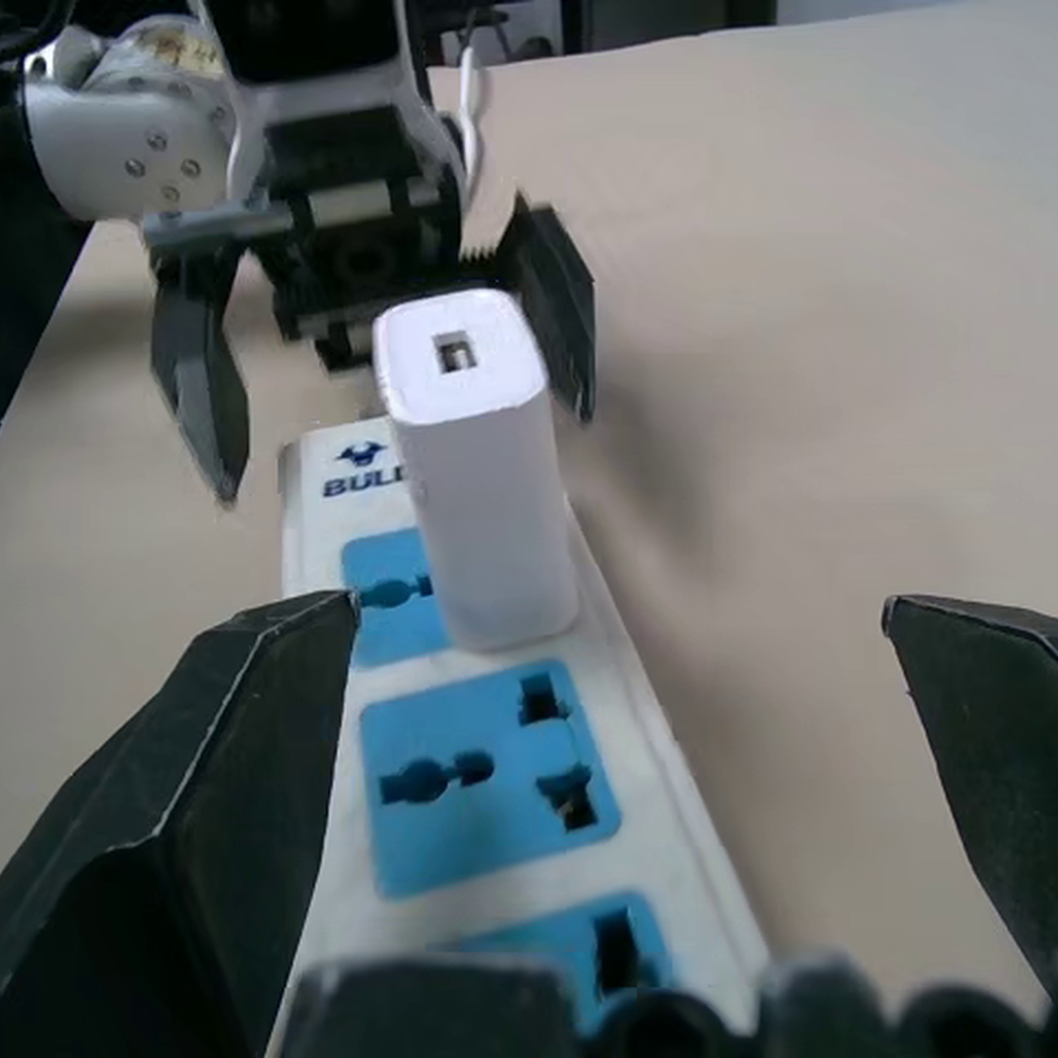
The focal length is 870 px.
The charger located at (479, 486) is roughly 0.023m across.
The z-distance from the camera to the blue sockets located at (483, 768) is 0.136m.
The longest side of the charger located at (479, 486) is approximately 0.061m.
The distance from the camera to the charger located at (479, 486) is 0.132m.
